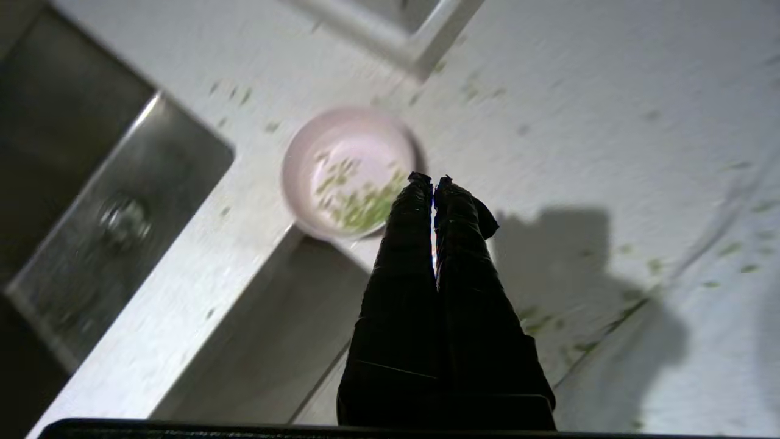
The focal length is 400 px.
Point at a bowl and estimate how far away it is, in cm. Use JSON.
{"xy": [350, 171], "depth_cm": 41.1}
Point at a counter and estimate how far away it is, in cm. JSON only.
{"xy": [578, 92], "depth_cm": 38.7}
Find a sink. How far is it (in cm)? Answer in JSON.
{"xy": [116, 213], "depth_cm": 71.5}
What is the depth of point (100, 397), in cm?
40.9
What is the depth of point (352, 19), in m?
0.378
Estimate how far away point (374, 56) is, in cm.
42.5
